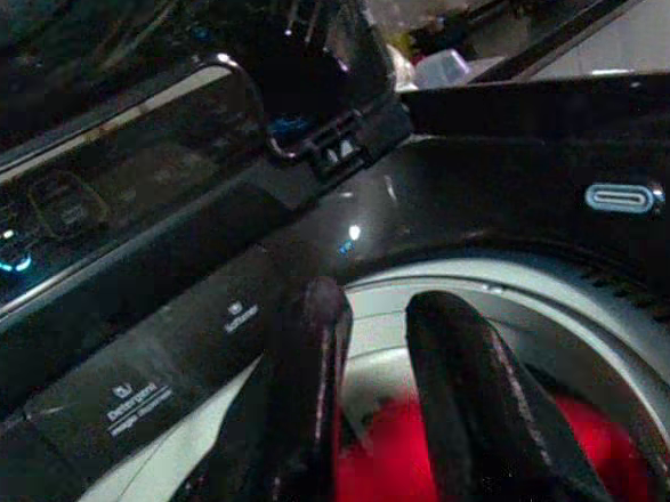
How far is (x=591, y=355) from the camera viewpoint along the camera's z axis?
0.264 m

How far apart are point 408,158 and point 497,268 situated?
0.122 metres

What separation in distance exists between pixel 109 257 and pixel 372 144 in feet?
0.684

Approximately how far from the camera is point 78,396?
308mm

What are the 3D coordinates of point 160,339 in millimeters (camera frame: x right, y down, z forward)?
(-124, 63, 329)

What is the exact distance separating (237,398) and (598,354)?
25.3cm

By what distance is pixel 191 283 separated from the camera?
33.0cm

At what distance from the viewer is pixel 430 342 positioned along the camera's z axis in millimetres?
81

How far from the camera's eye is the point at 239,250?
13.52 inches

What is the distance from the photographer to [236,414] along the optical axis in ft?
0.222

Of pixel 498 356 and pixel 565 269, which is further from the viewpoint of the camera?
pixel 565 269

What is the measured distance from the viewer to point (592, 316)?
0.893ft

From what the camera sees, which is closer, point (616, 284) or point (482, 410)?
point (482, 410)

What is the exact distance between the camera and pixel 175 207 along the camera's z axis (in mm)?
297

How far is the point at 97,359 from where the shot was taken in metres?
0.309

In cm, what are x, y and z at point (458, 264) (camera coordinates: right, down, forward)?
(9.8, 1.1, 37.0)

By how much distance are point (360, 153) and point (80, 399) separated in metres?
0.266

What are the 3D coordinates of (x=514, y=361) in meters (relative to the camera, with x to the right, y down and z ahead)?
(0.028, 0.017, 0.073)

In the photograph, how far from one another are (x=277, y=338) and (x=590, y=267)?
0.279m

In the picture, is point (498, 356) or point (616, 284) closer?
point (498, 356)
